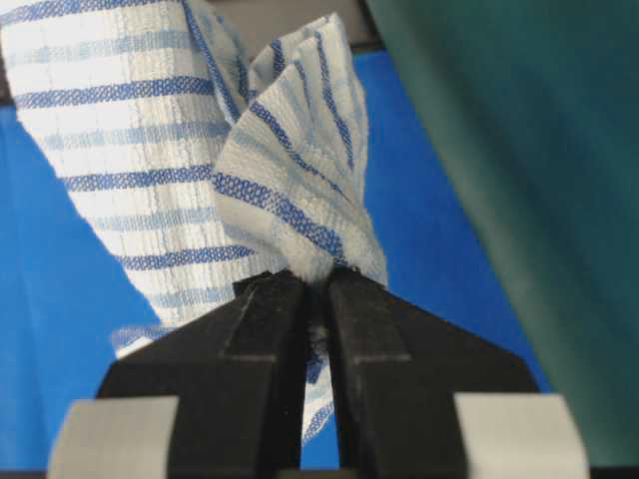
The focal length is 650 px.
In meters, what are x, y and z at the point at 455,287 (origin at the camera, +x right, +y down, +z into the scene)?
(0.135, 0.038, 0.623)

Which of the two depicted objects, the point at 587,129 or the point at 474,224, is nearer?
the point at 587,129

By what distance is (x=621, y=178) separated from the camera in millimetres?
487

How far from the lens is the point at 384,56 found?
2.461 ft

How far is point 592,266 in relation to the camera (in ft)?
1.79

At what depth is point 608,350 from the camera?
21.50 inches

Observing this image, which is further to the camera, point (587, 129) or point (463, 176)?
point (463, 176)

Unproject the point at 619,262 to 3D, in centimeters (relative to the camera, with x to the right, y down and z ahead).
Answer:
(24.2, 1.1, 51.6)

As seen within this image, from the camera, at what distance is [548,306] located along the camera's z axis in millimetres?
603

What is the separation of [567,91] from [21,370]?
496 millimetres

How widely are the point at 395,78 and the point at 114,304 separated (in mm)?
397

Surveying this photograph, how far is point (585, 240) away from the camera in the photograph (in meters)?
0.55

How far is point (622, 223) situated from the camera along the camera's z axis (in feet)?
1.65

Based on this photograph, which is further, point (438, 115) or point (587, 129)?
point (438, 115)

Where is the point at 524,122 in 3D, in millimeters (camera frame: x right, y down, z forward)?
(186, -113, 578)

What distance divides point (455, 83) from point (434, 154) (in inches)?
3.06

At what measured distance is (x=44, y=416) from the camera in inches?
20.53

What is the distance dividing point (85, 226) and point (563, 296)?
1.455 ft

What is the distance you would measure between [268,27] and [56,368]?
0.44 m

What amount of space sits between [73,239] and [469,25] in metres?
0.41

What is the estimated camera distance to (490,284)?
2.063 feet
